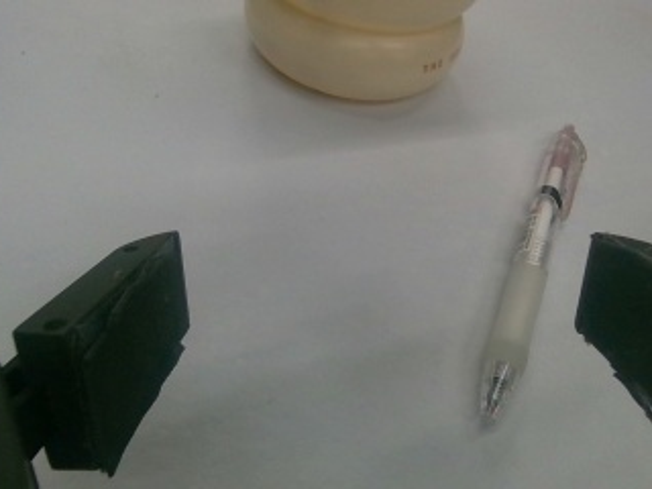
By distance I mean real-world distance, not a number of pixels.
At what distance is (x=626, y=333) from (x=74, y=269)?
0.138 metres

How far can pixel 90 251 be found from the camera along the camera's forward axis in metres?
0.133

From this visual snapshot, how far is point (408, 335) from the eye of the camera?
0.129m

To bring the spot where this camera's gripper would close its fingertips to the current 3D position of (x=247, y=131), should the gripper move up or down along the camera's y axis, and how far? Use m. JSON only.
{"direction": "up", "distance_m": 0.047}

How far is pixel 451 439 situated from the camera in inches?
4.43

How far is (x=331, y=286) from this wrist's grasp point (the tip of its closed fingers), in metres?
0.029

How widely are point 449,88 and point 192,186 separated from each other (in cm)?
13.6

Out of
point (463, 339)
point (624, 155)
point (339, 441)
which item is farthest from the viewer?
point (624, 155)

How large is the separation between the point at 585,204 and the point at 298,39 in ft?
0.440

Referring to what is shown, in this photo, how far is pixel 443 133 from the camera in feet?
0.632

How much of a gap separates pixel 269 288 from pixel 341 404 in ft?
0.131

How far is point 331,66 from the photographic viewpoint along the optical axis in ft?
0.588

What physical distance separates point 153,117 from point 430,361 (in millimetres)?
137

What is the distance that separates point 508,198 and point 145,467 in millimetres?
150

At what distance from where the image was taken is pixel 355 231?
0.151m

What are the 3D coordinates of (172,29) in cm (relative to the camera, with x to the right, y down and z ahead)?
(-7.5, -10.4, 21.5)

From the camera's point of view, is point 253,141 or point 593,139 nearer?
point 253,141

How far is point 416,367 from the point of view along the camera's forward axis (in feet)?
0.404

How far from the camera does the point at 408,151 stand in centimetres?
18.1

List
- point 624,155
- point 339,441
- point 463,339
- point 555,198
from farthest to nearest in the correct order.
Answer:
point 624,155
point 555,198
point 463,339
point 339,441

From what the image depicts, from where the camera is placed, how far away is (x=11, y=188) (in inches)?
5.64

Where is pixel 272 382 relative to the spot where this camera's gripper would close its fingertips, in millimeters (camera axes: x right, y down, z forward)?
(-27, 34, 4)

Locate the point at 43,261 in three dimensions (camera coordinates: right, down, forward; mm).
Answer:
(-81, 5, 128)

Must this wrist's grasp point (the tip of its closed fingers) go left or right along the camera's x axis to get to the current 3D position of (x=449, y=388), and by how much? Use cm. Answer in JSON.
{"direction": "right", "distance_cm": 2.1}

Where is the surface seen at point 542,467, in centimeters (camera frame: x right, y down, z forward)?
(5.6, 5.7, 11.1)

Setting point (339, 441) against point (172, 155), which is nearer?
point (339, 441)

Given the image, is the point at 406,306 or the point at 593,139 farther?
the point at 593,139
